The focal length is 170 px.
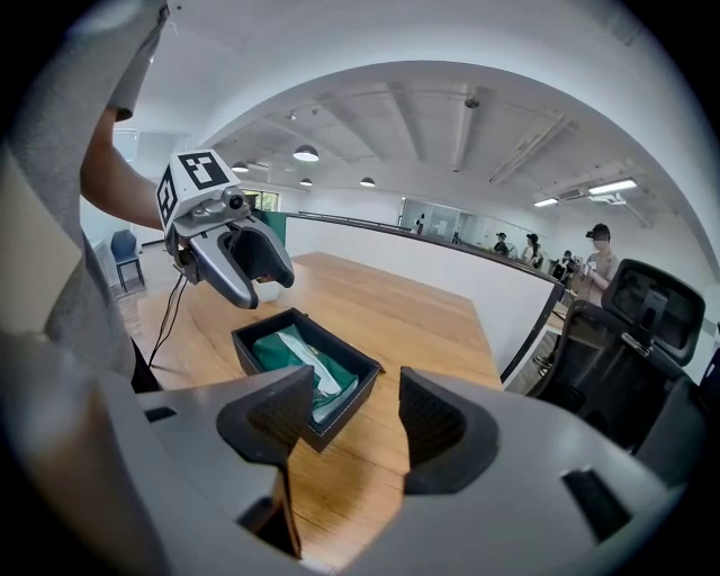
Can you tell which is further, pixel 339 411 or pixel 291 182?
pixel 291 182

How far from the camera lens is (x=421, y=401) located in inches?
3.02

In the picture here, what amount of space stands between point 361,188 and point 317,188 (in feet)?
6.584

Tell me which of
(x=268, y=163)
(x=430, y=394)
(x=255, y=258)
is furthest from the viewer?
(x=268, y=163)

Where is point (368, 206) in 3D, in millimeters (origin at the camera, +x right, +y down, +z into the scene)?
(223, -2909, 5990)

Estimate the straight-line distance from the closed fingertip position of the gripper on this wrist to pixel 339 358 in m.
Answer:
0.183

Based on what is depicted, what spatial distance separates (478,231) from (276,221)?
6116mm

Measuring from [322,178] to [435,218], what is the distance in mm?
4792

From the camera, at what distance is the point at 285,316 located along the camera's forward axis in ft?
1.003

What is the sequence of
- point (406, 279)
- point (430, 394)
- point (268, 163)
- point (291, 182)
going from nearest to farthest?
point (430, 394) → point (406, 279) → point (268, 163) → point (291, 182)

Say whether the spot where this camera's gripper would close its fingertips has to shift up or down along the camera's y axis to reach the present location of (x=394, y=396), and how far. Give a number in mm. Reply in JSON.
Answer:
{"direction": "down", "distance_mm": 157}

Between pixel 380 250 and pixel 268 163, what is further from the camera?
pixel 268 163

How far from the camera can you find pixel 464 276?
0.842 meters

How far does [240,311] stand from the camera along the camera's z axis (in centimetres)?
42.0

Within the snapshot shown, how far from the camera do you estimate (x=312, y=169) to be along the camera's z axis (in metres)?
6.174

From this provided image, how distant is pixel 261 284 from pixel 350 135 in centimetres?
550.9

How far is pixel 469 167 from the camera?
437.2cm

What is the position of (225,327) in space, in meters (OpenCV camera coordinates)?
(-0.336, 0.106, 0.346)

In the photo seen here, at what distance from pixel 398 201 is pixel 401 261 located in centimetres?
545.6

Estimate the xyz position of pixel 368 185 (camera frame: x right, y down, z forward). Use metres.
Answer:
(0.213, -3.540, 5.539)

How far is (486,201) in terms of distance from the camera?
14.950ft

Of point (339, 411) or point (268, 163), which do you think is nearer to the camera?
point (339, 411)

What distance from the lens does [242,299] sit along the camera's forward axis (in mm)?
142

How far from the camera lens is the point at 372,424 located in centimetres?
22.8

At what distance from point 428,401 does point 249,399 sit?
0.085 metres

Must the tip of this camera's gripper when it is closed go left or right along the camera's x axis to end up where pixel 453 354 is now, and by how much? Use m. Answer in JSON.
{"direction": "right", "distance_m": 0.258}

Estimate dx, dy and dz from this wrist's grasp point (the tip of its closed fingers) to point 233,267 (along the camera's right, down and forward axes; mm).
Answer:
(-124, -71, 42)
